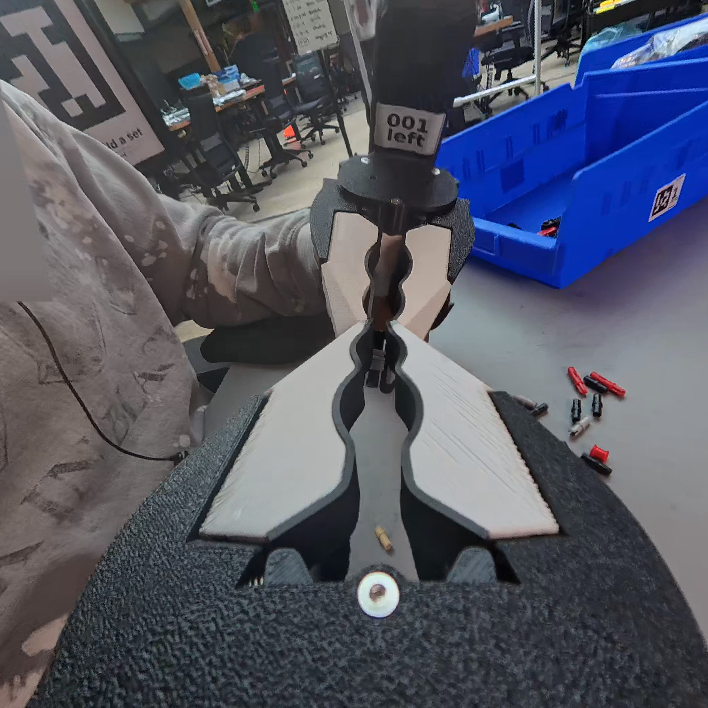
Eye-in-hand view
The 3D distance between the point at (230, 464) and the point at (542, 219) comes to 46 centimeters.
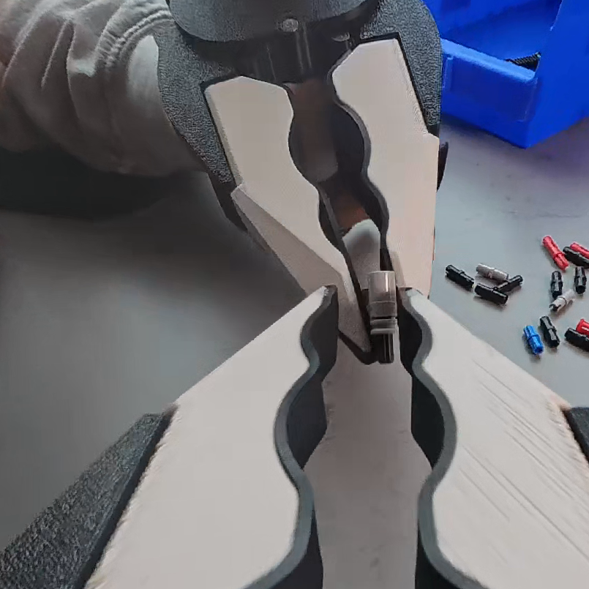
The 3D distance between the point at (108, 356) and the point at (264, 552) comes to 22 centimeters.
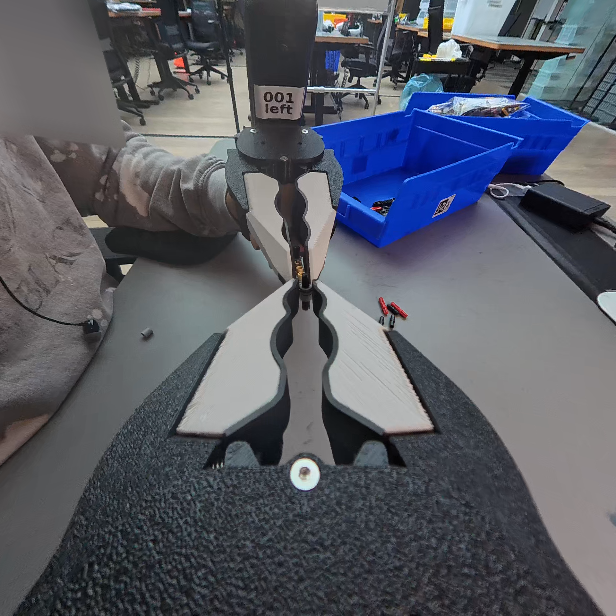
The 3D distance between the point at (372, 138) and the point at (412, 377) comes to 53 centimeters.
